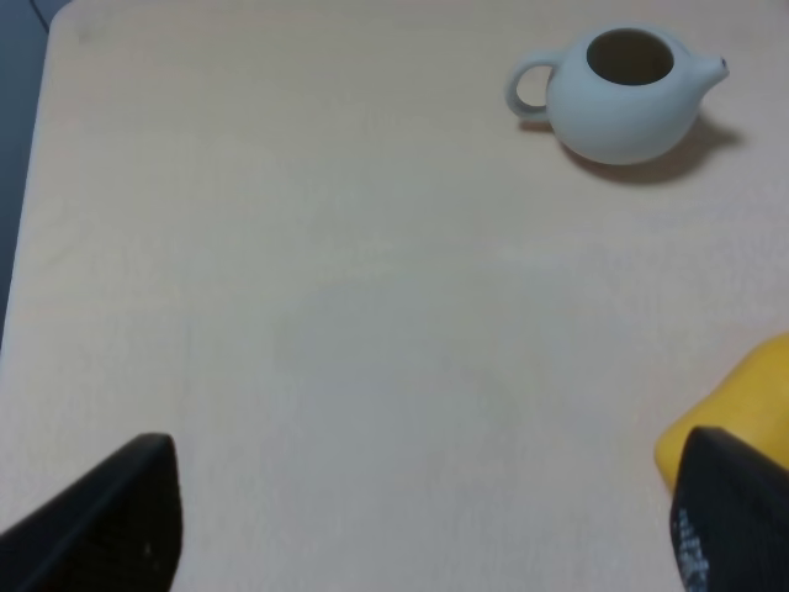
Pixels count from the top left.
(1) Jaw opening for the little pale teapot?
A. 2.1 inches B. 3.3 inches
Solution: B.
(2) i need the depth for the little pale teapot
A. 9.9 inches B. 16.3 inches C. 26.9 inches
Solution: B.
